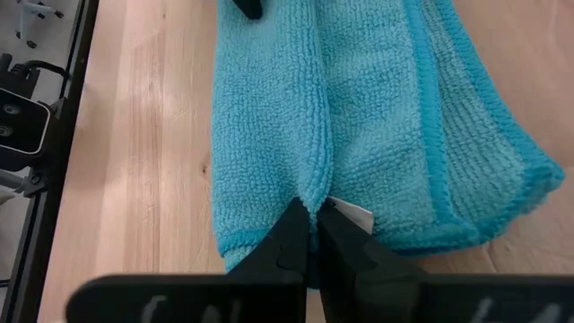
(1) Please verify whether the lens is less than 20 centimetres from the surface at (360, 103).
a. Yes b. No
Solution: a.
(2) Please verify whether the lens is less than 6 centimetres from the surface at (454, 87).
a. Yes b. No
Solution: b.
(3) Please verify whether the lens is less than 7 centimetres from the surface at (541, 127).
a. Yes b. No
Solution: b.
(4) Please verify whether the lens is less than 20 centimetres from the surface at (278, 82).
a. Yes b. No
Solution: a.
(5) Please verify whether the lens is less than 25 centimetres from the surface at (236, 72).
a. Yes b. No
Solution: a.
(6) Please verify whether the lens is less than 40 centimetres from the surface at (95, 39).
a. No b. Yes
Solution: b.
